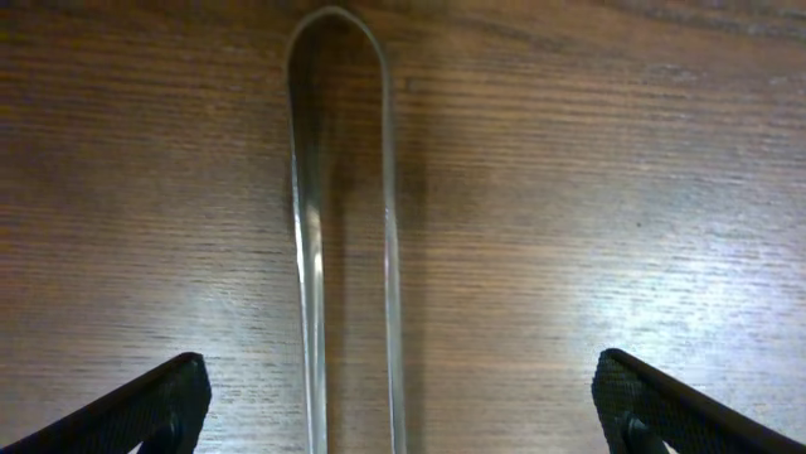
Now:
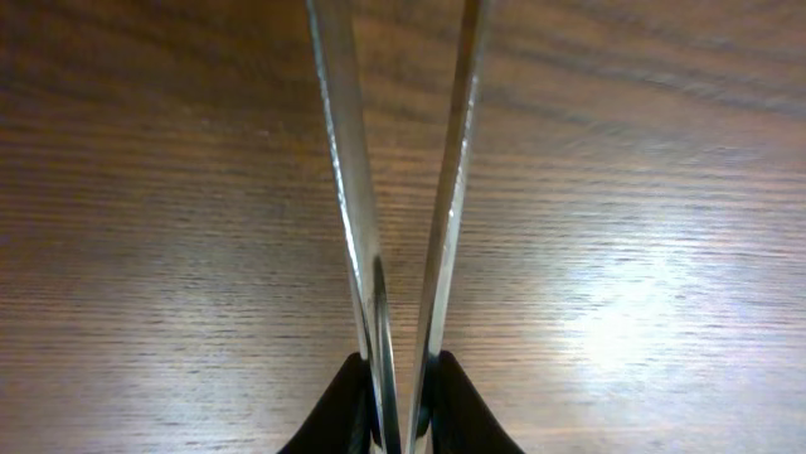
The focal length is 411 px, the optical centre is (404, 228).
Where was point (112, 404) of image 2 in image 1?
[109, 314]
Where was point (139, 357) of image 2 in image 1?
[131, 268]
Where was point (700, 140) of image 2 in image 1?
[650, 58]
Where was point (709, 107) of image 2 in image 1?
[656, 24]
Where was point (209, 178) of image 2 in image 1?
[186, 92]
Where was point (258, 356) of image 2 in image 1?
[236, 271]
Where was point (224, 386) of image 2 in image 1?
[207, 301]
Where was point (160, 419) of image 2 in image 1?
[150, 331]
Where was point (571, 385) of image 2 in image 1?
[537, 316]
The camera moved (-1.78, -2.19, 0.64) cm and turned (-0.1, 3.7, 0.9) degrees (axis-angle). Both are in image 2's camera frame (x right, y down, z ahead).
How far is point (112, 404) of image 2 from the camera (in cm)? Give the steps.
In image 1: (109, 314)
Lens distortion: small
Without the rotation = (109, 314) rotated by (0.1, -3.7, -0.9) degrees = (68, 323)
Shift in y = 323 - 404 = -81 px
Pixels from centre = 323 - 228 = 95 px
Depth = (focal length × move down - pixels from centre × move ahead) / shift = (411 × (-2.19) - 95 × 0.64) / (-81) = (-900.09 - 60.8) / (-81) = -960.89 / (-81) = 11.9 cm
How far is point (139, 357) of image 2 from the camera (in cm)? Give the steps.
In image 1: (131, 268)
Lens distortion: small
Without the rotation = (131, 268) rotated by (0.1, -3.7, -0.9) degrees = (92, 274)
Shift in y = 274 - 357 = -83 px
Pixels from centre = 274 - 228 = 46 px
Depth = (focal length × move down - pixels from centre × move ahead) / shift = (411 × (-2.19) - 46 × 0.64) / (-83) = (-900.09 - 29.44) / (-83) = -929.53 / (-83) = 11.2 cm
